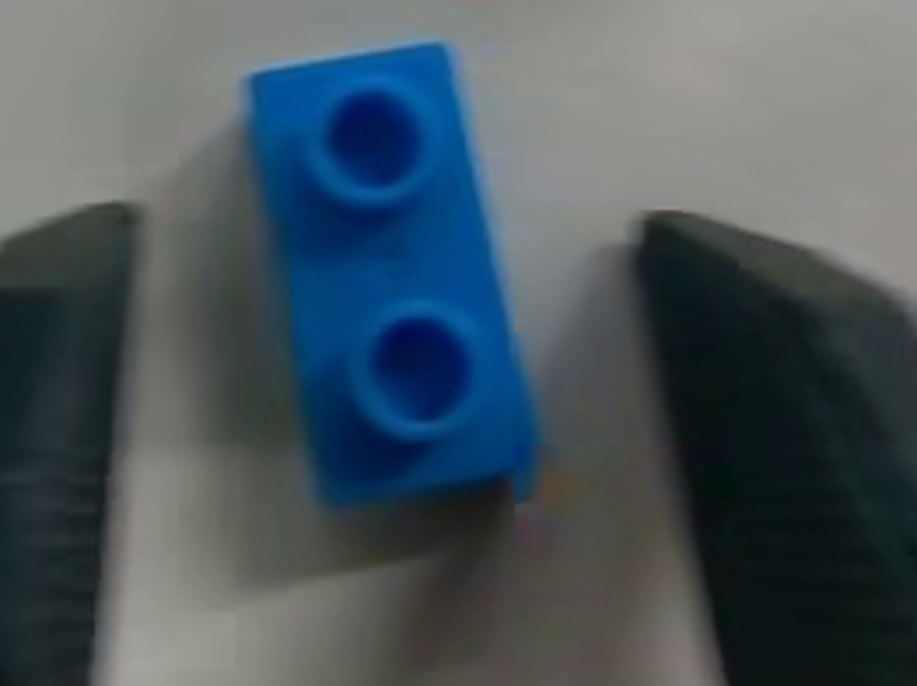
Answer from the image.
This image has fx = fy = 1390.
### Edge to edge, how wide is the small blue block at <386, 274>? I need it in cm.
1.5

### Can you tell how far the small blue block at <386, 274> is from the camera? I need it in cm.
9.8

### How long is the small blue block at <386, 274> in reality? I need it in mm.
32

